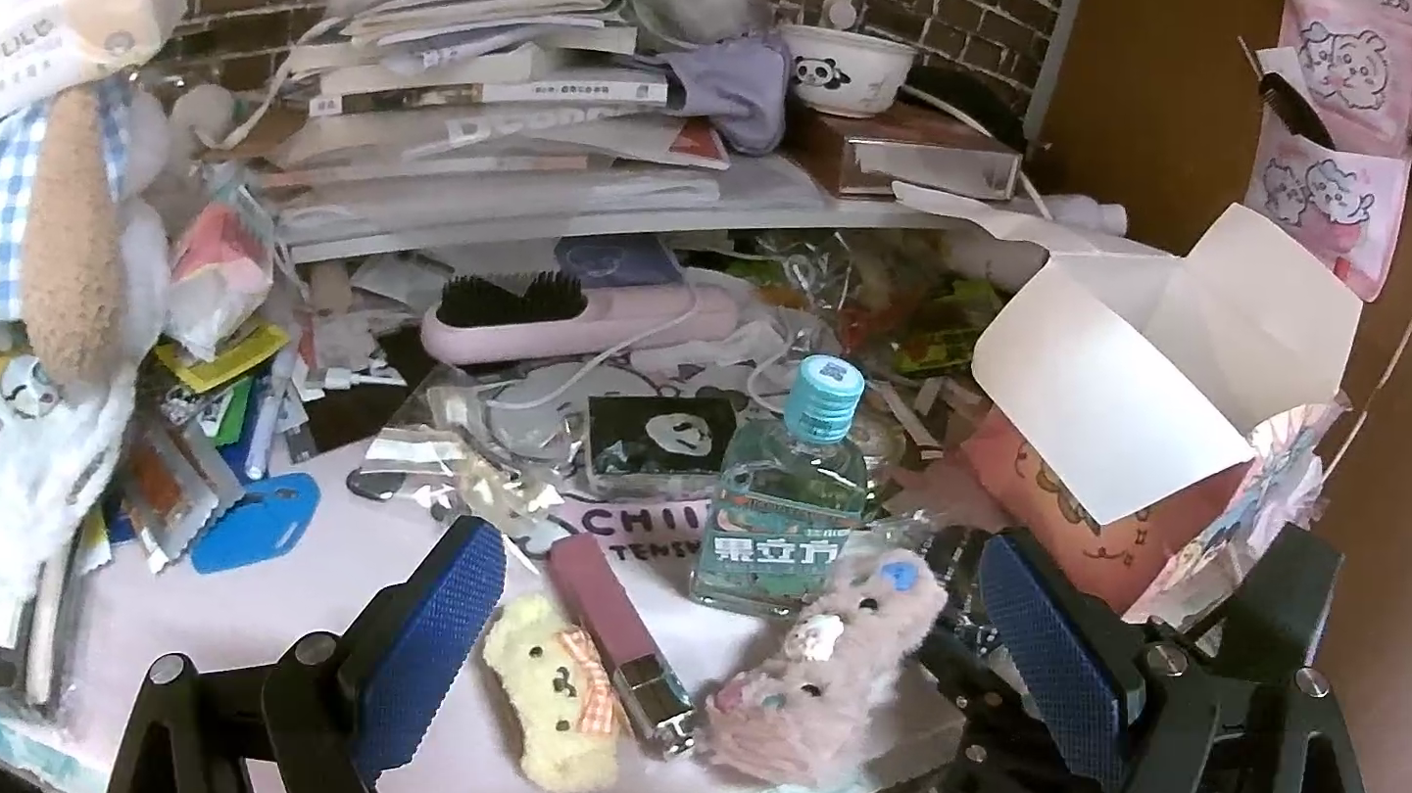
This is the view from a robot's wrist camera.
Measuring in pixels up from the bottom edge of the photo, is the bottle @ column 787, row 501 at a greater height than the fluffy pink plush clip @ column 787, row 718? yes
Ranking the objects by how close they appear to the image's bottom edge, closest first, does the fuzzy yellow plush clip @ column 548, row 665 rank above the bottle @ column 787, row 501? yes
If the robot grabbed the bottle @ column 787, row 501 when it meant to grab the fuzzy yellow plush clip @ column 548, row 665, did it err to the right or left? right
